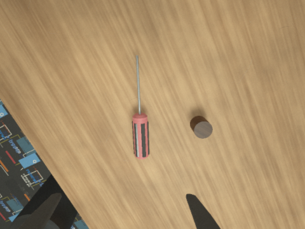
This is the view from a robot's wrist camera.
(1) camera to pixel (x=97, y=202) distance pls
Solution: 29.6 cm from the camera.
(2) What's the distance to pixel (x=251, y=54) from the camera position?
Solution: It's roughly 24.2 cm from the lens.
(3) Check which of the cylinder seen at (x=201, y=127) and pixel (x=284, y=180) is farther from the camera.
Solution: Pixel (x=284, y=180) is the farther one.
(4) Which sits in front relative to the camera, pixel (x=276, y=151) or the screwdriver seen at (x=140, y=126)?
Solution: Closer: the screwdriver seen at (x=140, y=126)
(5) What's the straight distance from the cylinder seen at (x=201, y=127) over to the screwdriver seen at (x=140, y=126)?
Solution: Looks like 7.4 cm.
